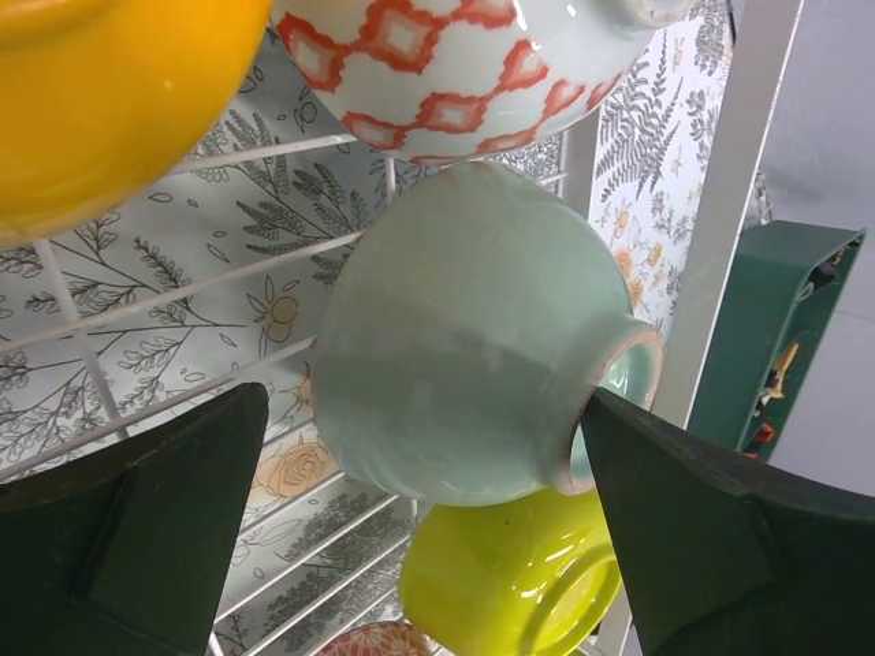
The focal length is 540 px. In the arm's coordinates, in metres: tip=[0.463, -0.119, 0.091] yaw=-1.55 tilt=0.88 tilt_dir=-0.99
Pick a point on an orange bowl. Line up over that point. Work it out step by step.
Orange bowl: pixel (110, 94)
Spot straight below the gripper: (421, 397)
Offset right in the picture ≈ -0.068 m
Offset up in the picture ≈ 0.079 m
Picture right, in the arm's axes = (cos(yaw), sin(yaw)) = (cos(-1.55), sin(-1.55)) = (0.021, -1.000)
Picture up, in the arm's axes = (-sin(yaw), cos(yaw)) = (1.000, 0.021)
Move = offset right · picture right + offset up · picture up = -0.068 · (0.021, -1.000) + 0.079 · (1.000, 0.021) = (0.078, 0.070) m
Goal = tip + move = (0.463, -0.119) + (0.078, 0.070) = (0.541, -0.049) m
Length of the move = √(0.078² + 0.070²) = 0.105 m
Lined up before moving (within 0.02 m)? 0.105 ≥ 0.02, so no
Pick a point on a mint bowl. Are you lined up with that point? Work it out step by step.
Mint bowl: pixel (465, 340)
Spot straight below the gripper: (421, 397)
Offset right in the picture ≈ 0.001 m
Offset up in the picture ≈ 0.022 m
Picture right, in the arm's axes = (cos(yaw), sin(yaw)) = (cos(-1.55), sin(-1.55)) = (0.021, -1.000)
Picture up, in the arm's axes = (-sin(yaw), cos(yaw)) = (1.000, 0.021)
Move = offset right · picture right + offset up · picture up = 0.001 · (0.021, -1.000) + 0.022 · (1.000, 0.021) = (0.022, -0.001) m
Goal = tip + move = (0.463, -0.119) + (0.022, -0.001) = (0.485, -0.120) m
Length of the move = √(0.022² + (-0.001)²) = 0.022 m
Lined up (within 0.02 m)? 0.022 ≥ 0.02, so no
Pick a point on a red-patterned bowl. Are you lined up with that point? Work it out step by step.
Red-patterned bowl: pixel (451, 67)
Spot straight below the gripper: (421, 397)
Offset right in the picture ≈ -0.002 m
Offset up in the picture ≈ 0.083 m
Picture right, in the arm's axes = (cos(yaw), sin(yaw)) = (cos(-1.55), sin(-1.55)) = (0.021, -1.000)
Picture up, in the arm's axes = (-sin(yaw), cos(yaw)) = (1.000, 0.021)
Move = offset right · picture right + offset up · picture up = -0.002 · (0.021, -1.000) + 0.083 · (1.000, 0.021) = (0.083, 0.004) m
Goal = tip + move = (0.463, -0.119) + (0.083, 0.004) = (0.546, -0.115) m
Length of the move = √(0.083² + 0.004²) = 0.083 m
Lined up (within 0.02 m)? 0.083 ≥ 0.02, so no
